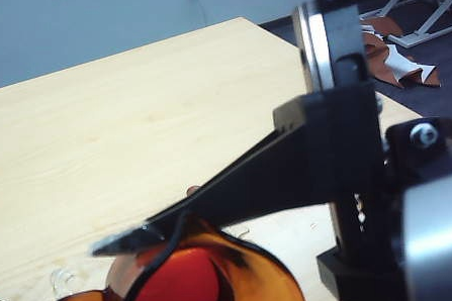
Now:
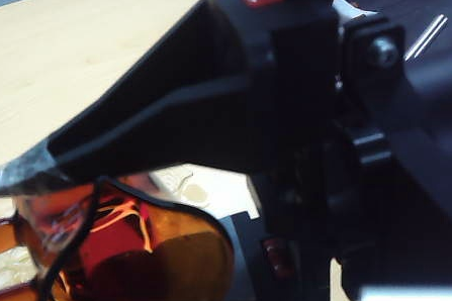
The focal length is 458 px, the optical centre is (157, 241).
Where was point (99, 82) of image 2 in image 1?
[159, 138]
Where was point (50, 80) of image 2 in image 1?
[113, 135]
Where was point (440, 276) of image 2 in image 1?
out of view
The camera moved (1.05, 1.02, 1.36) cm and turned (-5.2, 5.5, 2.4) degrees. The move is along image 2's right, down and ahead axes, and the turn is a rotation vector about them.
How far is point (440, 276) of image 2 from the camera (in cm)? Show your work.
Match in image 1: out of view, so can't triangulate
Depth ≈ 9.6 cm
